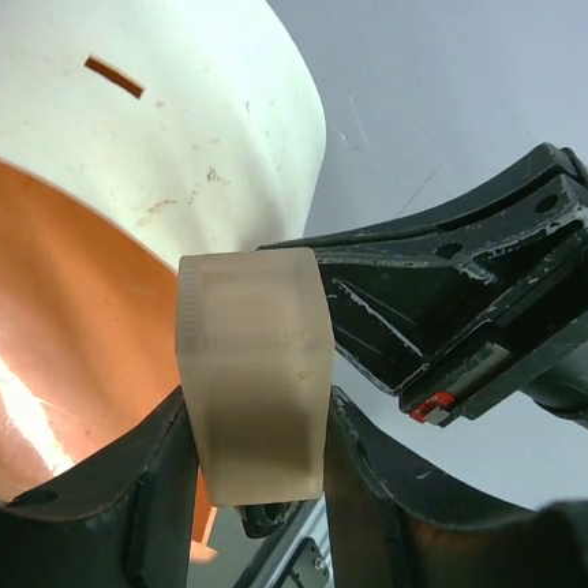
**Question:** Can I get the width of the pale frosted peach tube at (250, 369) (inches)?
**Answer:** 1.2 inches

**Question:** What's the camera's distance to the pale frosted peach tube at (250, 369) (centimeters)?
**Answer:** 10.5 centimeters

